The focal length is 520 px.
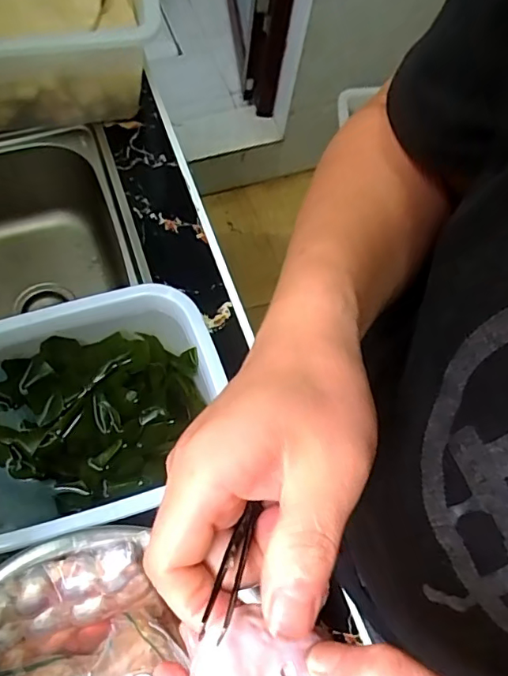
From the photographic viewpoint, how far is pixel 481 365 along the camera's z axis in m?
0.256

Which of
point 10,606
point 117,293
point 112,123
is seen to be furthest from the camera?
point 112,123

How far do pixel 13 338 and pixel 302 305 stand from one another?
452 mm

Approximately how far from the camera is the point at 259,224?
1.886 meters

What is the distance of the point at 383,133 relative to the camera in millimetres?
341

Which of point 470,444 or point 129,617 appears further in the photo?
point 129,617

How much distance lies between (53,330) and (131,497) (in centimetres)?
22.6

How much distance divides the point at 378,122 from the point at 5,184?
778 mm

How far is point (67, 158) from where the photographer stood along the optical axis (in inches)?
35.66

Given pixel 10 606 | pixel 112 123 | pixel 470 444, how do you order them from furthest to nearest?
pixel 112 123 > pixel 10 606 > pixel 470 444

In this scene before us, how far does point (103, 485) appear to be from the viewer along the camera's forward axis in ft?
1.670

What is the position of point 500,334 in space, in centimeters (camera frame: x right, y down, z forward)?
(10.2, 0.3, 24.5)

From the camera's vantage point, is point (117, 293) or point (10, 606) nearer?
point (10, 606)

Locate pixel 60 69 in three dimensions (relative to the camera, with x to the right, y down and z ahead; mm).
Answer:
(-286, -370, 798)

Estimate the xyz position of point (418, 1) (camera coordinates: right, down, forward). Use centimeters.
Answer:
(36.1, -75.6, 146.1)

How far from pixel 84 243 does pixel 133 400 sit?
0.509 metres

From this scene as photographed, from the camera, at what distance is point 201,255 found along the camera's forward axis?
80.8cm

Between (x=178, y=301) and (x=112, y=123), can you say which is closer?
(x=178, y=301)

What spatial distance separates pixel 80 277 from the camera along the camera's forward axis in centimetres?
95.8

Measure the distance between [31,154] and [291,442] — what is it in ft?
2.914

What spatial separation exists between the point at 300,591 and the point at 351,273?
0.478ft

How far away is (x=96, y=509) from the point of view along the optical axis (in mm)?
479

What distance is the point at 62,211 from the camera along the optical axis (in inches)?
38.87
